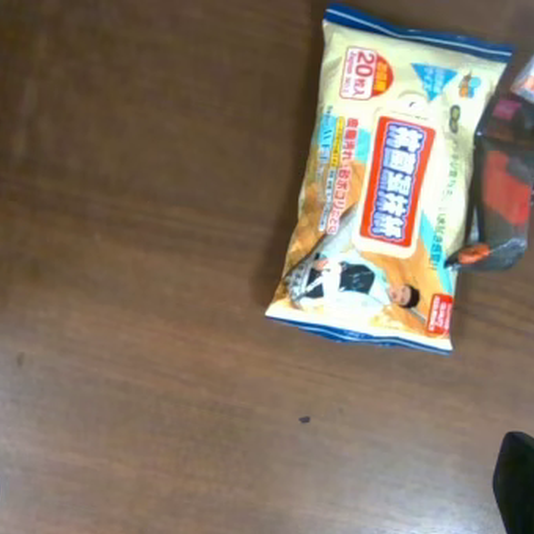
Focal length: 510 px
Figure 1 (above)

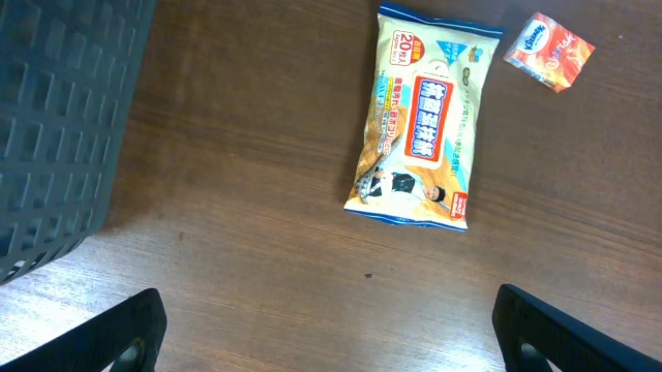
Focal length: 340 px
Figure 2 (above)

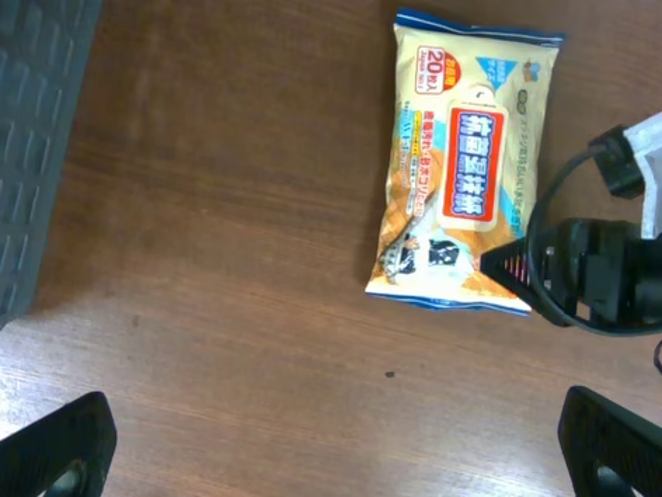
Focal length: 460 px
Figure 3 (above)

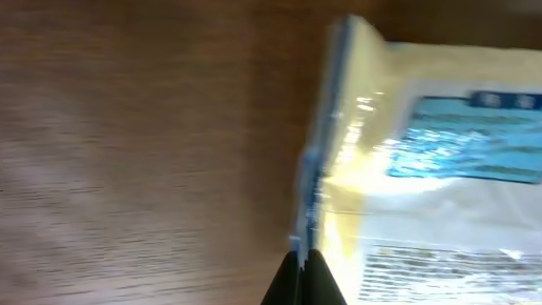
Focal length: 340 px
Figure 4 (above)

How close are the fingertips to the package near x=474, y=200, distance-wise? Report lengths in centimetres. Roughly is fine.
7 centimeters
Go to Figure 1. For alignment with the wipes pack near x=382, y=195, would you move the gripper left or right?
Right
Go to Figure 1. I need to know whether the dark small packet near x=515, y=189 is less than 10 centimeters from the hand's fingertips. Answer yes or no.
No
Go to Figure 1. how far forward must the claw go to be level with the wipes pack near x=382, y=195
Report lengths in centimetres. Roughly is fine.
27 centimeters
